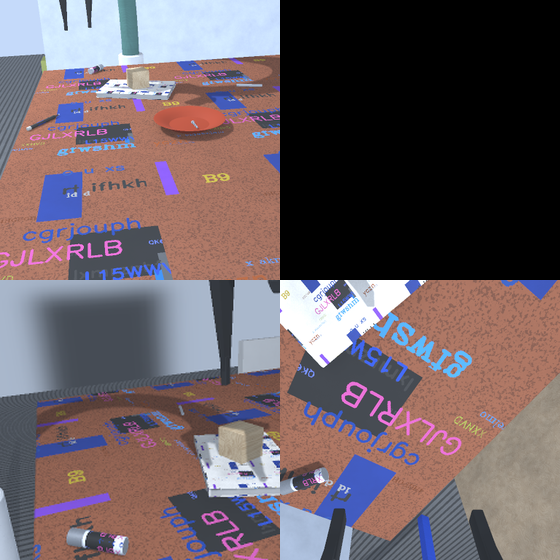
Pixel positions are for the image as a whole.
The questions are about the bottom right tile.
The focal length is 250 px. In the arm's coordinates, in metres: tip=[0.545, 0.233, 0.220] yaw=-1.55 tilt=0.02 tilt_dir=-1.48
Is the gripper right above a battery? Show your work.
Battery: at (303, 481)
Spot straight below the gripper: (396, 391)
Gap right in the image ≈ -0.115 m
Gap up in the image ≈ -0.116 m
Image right, in the arm's axes = (cos(yaw), sin(yaw)) = (cos(-1.55), sin(-1.55)) = (0.021, -1.000)
Image up, in the arm's axes = (-sin(yaw), cos(yaw)) = (1.000, 0.021)
Move = gap right × image right + gap up × image up = -0.115 × (0.021, -1.000) + (-0.116) × (1.000, 0.021) = (-0.118, 0.113) m
Target = tip + move = (0.545, 0.233) + (-0.118, 0.113) = (0.427, 0.346) m
Length of the move = √((-0.118)² + 0.113²) = 0.163 m
Lined up (within 0.02 m)? 0.163 ≥ 0.02, so no
